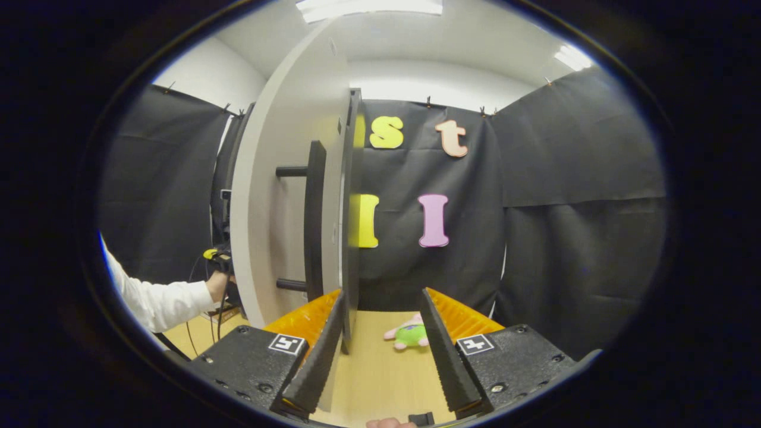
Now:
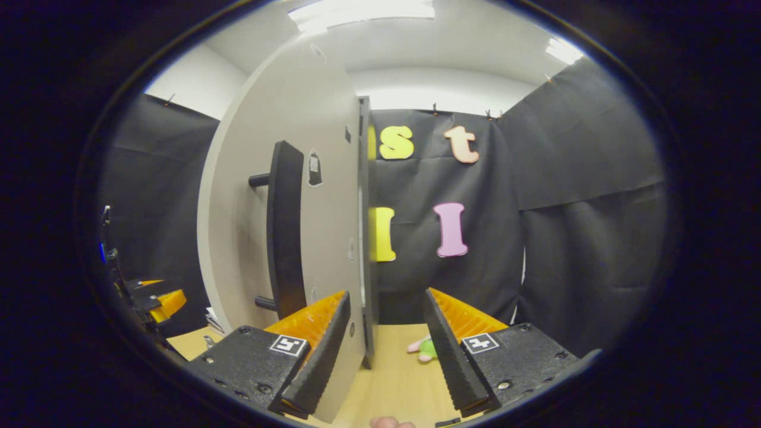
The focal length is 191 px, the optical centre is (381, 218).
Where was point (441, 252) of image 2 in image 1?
[423, 242]
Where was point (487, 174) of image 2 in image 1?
[474, 169]
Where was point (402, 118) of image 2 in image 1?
[394, 109]
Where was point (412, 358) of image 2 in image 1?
[388, 345]
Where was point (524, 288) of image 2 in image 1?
[503, 284]
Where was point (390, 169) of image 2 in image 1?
[378, 157]
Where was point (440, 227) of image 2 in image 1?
[423, 217]
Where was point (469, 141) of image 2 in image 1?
[460, 136]
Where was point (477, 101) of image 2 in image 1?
[472, 97]
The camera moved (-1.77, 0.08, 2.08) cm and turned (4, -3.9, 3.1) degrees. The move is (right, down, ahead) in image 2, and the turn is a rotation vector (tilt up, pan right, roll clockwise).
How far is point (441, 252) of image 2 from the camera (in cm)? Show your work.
In image 1: (423, 242)
Lens distortion: small
Without the rotation = (423, 242) rotated by (-4, 3.9, -3.1) degrees = (439, 253)
Parallax in x = 439 - 441 = -2 px, too small to triangulate
Depth by eye ≈ 98.5 cm
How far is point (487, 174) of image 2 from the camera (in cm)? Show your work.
In image 1: (474, 169)
Lens distortion: too large to triangulate
Depth by eye ≈ 100.2 cm
